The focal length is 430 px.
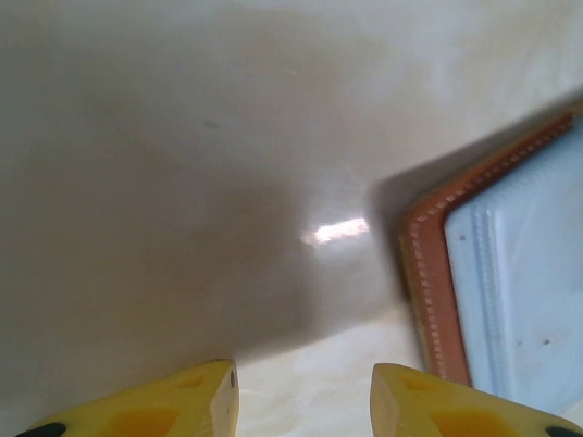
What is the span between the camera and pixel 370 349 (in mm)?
112

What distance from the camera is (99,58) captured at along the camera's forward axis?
67mm

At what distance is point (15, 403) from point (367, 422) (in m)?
0.09

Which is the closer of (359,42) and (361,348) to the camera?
(359,42)

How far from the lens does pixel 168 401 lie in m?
0.07

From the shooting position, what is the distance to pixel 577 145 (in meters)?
0.10

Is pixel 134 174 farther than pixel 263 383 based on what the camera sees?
No

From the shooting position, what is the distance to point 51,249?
74mm

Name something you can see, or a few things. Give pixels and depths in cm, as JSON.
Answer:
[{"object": "card holder", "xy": [431, 277], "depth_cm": 9.9}]

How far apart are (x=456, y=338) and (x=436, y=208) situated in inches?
1.52

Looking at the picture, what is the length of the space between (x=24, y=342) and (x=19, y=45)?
1.98 inches

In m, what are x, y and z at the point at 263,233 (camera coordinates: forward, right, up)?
(0.088, -0.006, -0.003)

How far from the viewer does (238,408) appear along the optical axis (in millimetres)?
93

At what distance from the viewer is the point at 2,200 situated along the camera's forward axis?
6.8 centimetres

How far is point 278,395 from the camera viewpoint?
105mm

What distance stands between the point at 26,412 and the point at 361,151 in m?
0.08

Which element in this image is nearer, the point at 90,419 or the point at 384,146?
the point at 90,419

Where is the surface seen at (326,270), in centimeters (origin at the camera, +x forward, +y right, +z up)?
(9.7, 0.8, -1.2)
